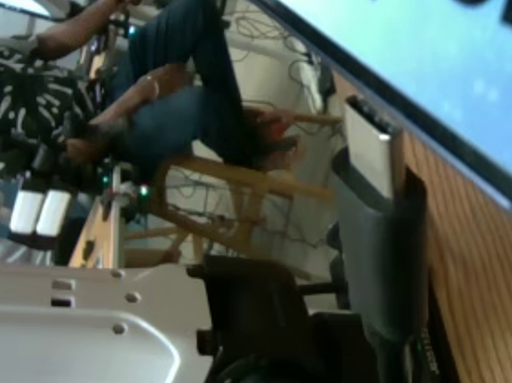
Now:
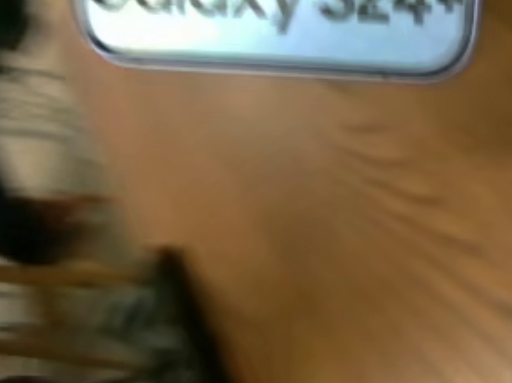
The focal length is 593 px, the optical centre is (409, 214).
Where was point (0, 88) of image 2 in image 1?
[243, 7]
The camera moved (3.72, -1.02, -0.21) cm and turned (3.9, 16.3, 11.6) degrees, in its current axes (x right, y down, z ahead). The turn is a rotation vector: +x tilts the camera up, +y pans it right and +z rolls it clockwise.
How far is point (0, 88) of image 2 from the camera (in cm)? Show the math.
Same point in image 1: (243, 7)
Lens distortion: too large to triangulate
Depth ≈ 295.5 cm
